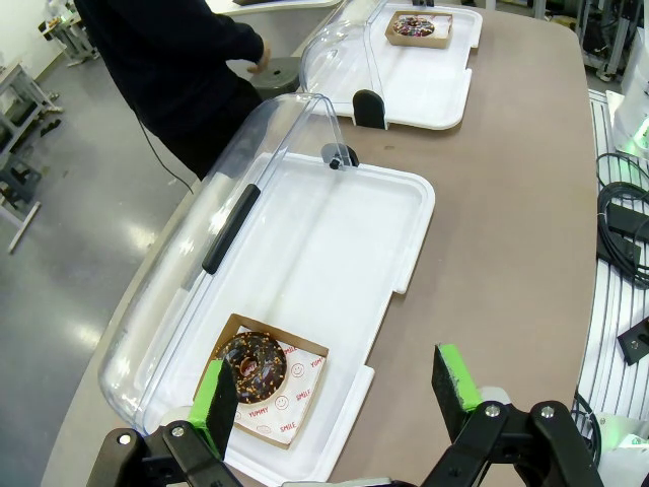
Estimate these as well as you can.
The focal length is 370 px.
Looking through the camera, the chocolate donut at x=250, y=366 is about 42.6 centimeters away.
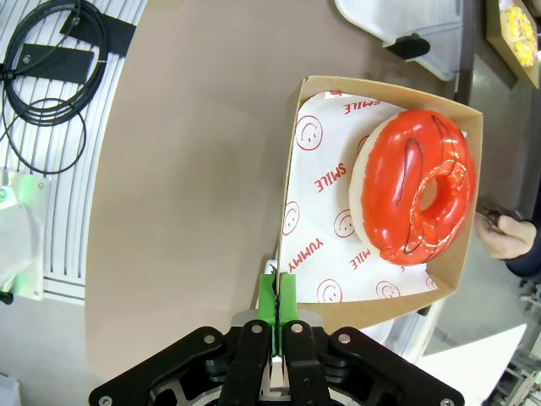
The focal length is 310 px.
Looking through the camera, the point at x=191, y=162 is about 38.8 centimeters away.
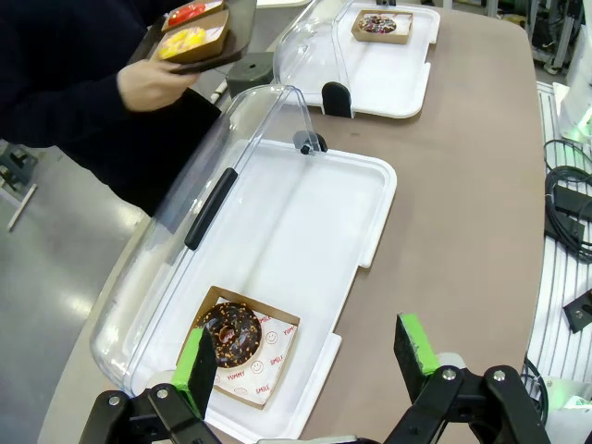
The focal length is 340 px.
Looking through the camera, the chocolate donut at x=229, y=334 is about 42.6 centimeters away.
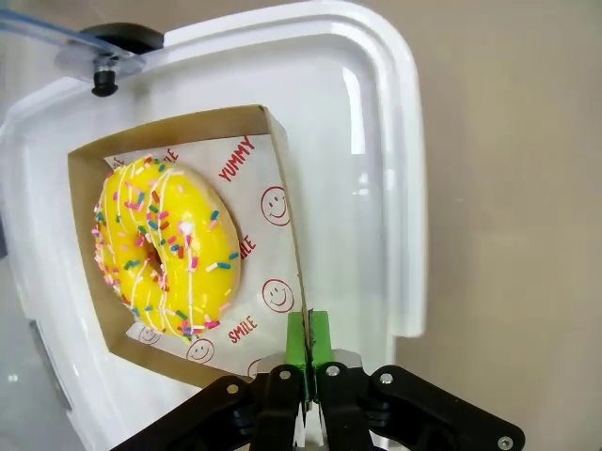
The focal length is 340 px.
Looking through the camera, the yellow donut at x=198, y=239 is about 14.7 centimeters away.
